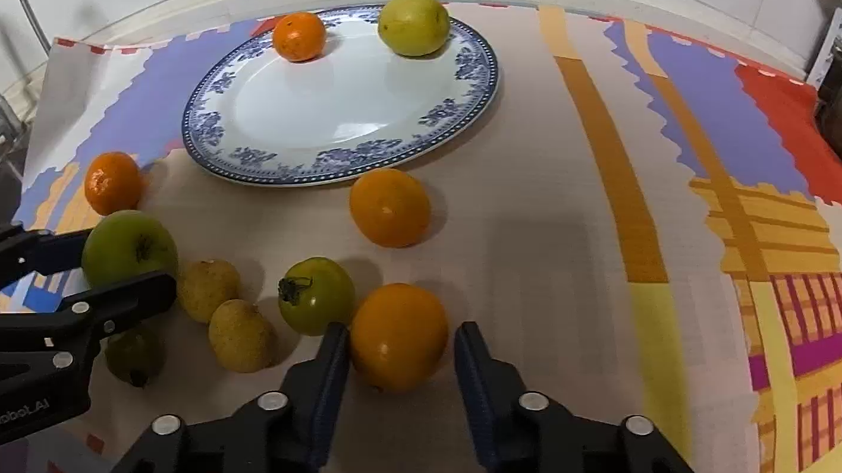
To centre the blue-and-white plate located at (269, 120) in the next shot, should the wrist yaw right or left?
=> left
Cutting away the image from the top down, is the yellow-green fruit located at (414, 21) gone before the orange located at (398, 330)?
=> yes
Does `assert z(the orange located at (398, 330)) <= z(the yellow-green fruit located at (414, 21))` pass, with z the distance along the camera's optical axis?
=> yes
